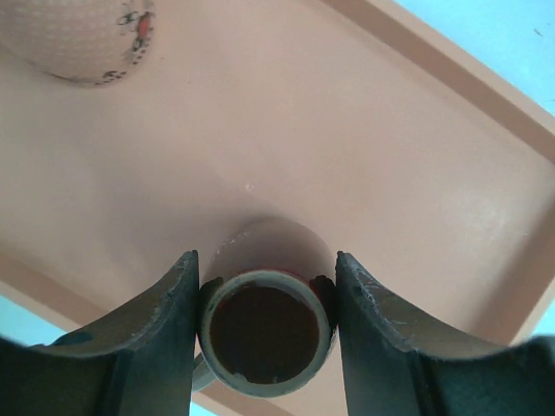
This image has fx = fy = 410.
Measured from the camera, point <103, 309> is 0.23 meters away.
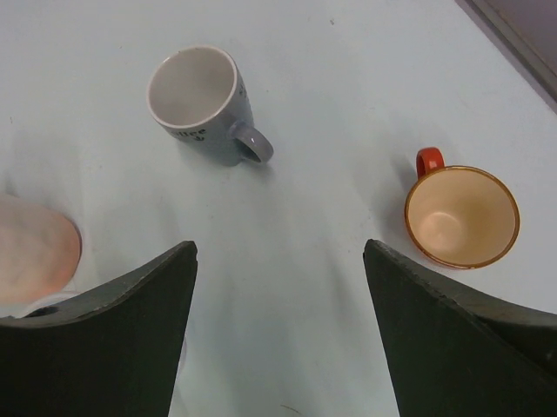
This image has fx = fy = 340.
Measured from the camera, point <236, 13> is 0.35 meters away.
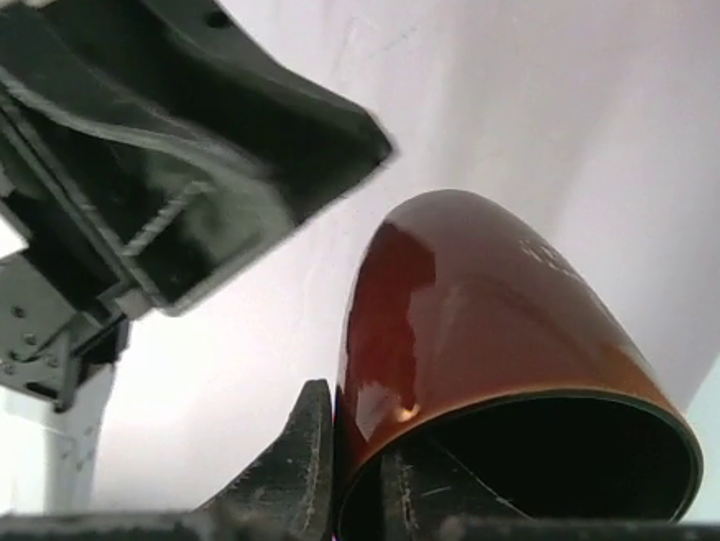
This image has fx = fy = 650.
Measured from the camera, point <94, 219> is 0.19 meters away.
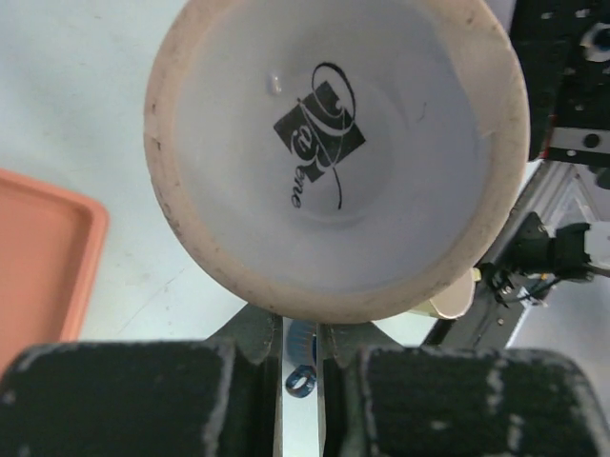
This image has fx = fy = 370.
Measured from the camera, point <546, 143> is 0.17 meters away.
